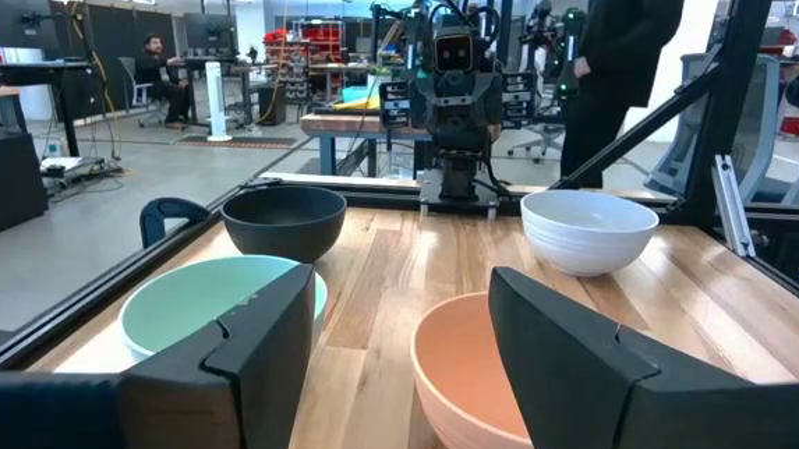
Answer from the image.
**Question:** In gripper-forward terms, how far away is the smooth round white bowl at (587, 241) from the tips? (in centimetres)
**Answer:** 35.0 cm

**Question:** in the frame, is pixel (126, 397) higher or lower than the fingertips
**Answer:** Lower

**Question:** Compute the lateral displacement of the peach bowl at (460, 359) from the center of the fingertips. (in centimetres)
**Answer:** Right by 5.6 cm

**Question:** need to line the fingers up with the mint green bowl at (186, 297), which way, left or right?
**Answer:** Left

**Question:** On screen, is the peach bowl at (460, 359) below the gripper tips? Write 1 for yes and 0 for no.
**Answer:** 1

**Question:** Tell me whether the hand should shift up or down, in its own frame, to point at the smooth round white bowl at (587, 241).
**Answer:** Down

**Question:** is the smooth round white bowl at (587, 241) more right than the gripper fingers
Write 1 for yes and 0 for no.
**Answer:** 1

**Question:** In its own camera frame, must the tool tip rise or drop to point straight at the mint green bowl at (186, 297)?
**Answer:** Down

